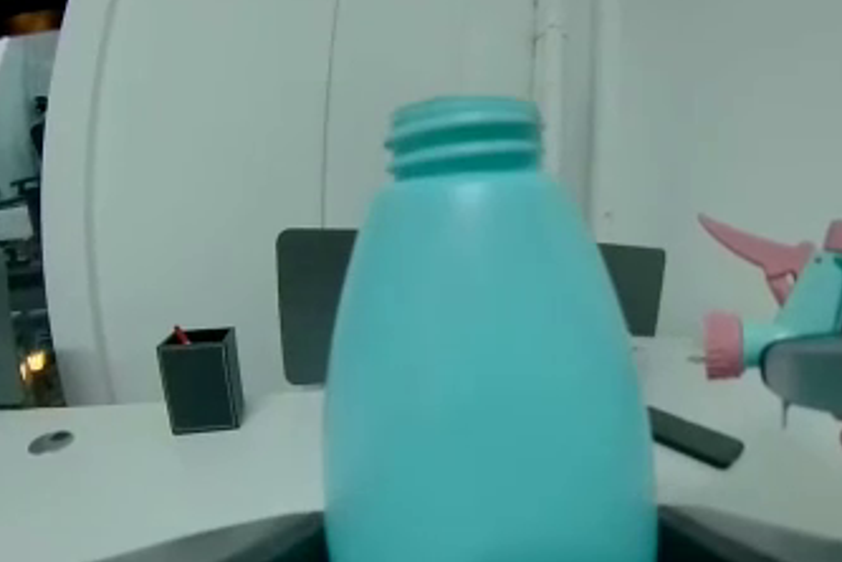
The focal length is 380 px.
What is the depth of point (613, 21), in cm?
88.0
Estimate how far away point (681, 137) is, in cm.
85.5
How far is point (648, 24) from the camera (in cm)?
84.8
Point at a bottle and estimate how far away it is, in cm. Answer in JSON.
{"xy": [489, 462], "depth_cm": 5.3}
